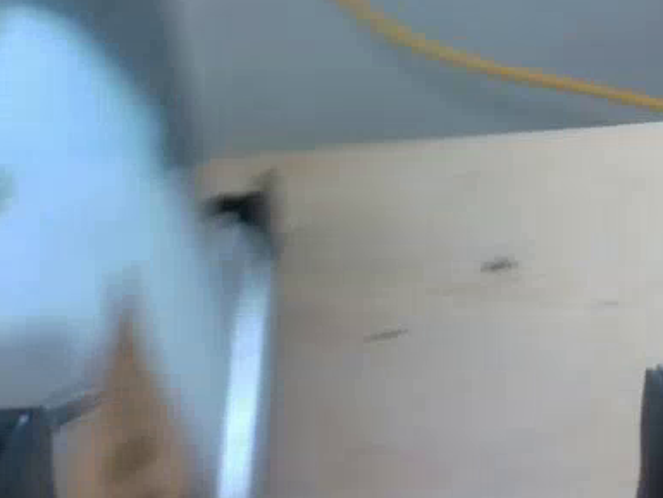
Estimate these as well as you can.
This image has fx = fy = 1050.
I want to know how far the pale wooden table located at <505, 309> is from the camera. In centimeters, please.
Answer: approx. 55.3 cm
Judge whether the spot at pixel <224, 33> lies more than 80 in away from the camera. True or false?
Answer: false
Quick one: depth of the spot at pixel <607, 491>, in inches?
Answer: approx. 19.0 in
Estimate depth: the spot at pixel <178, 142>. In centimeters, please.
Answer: approx. 39.9 cm
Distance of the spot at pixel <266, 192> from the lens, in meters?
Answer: approx. 0.570 m
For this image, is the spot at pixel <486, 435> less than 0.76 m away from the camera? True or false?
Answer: true
